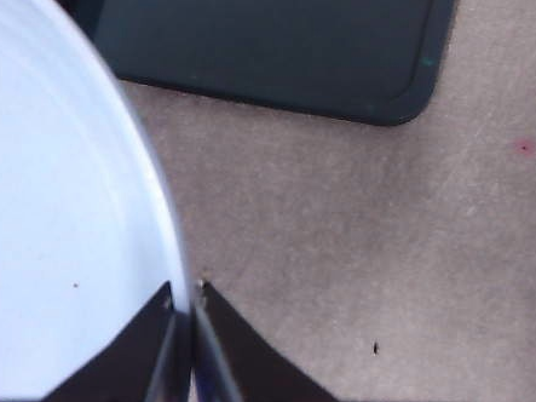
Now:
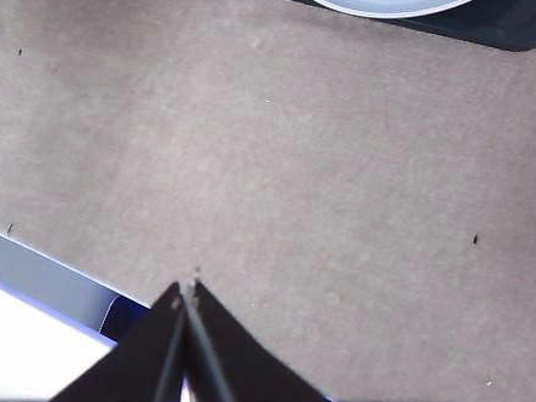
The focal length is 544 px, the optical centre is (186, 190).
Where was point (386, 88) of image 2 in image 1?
[258, 176]
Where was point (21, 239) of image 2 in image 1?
out of view
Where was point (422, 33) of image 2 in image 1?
[288, 113]
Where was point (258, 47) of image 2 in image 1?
hidden
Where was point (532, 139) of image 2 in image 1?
[419, 224]
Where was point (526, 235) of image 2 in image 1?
[428, 337]
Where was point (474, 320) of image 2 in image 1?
out of view
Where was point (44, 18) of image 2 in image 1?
out of view
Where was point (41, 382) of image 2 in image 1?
out of view
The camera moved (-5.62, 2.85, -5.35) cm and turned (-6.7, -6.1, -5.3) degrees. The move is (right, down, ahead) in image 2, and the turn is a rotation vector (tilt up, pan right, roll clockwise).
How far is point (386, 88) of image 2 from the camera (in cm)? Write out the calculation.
Match in image 1: (258, 176)
Lens distortion: small
With the camera's turn undone = (258, 176) rotated by (6.7, 6.1, 5.3) degrees = (323, 121)
Disparity in x = 323 − 386 = -63 px
Pixels from centre = 323 − 186 = 137 px
Depth = (focal length × move right − pixels from centre × move ahead) / disparity = (544 × (-5.62) − 137 × (-5.35)) / (-63) = (-3057.28 − (-732.95)) / (-63) = -2324.33 / (-63) = 36.9 cm
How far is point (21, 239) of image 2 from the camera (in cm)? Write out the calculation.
Match in image 1: out of view, so can't triangulate
Depth ≈ 45.3 cm
